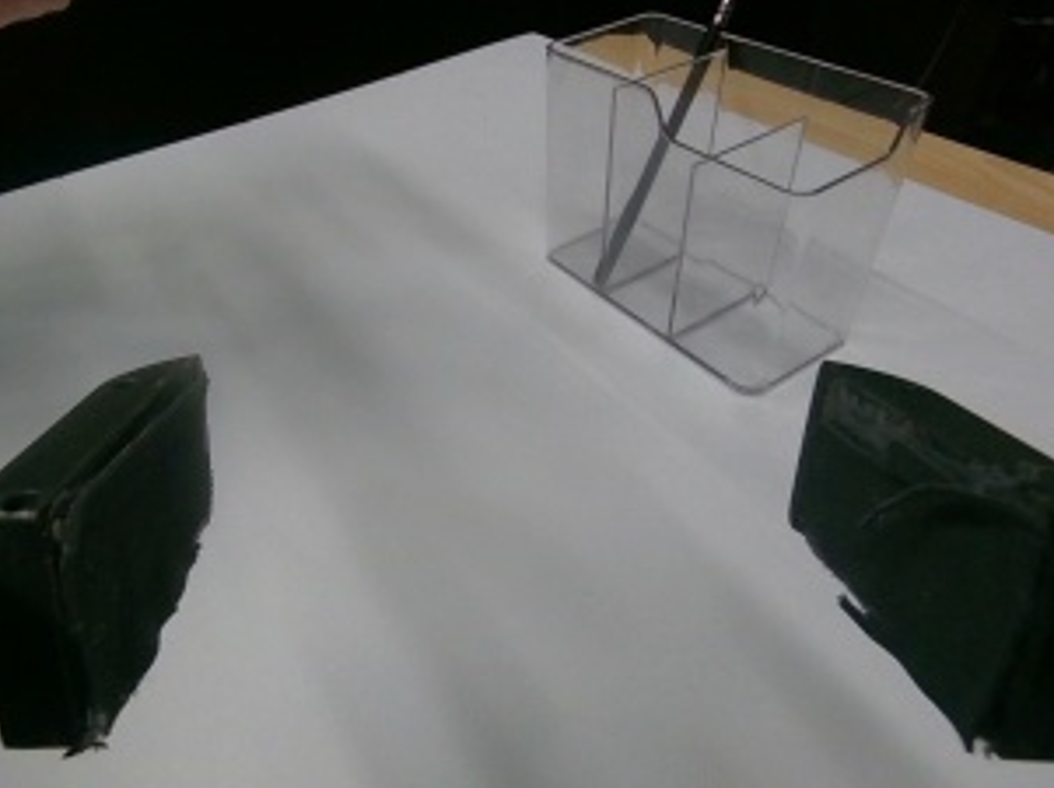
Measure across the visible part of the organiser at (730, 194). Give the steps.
True span ≈ 14.3 cm
Edges: (560, 42), (873, 261)
Span in pixels = √((873 − 560)² + (261 − 42)²) = 382 px
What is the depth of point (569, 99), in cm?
30.6
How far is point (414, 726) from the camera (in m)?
0.207
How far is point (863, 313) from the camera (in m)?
0.318
